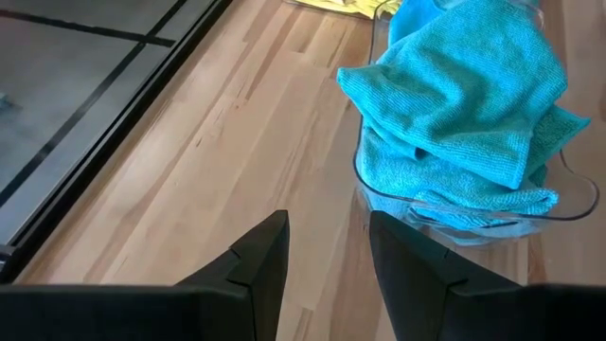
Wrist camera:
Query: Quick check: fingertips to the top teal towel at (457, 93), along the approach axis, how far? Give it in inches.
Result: 6.4
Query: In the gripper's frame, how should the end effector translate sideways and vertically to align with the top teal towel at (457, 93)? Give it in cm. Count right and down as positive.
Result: 11.5, -3.2
